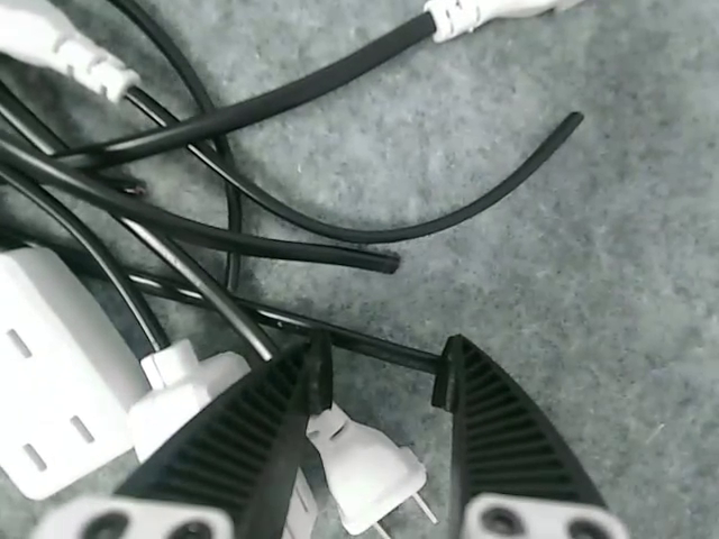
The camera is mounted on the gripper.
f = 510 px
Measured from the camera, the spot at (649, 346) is 14cm away.
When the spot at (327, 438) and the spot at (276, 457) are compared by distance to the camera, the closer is the spot at (276, 457).
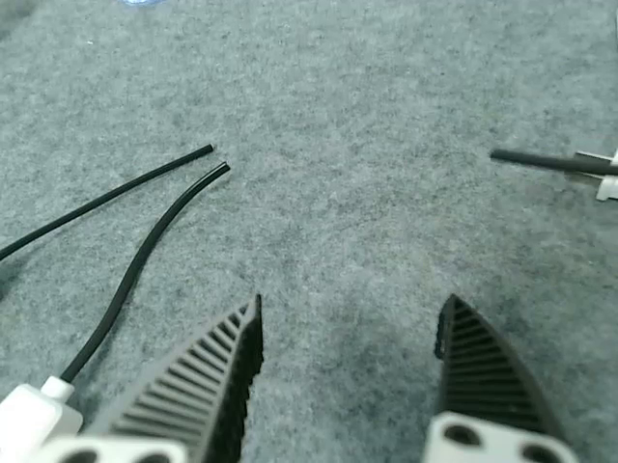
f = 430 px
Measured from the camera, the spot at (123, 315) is 21cm away.
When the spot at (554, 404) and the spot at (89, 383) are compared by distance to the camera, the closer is the spot at (554, 404).
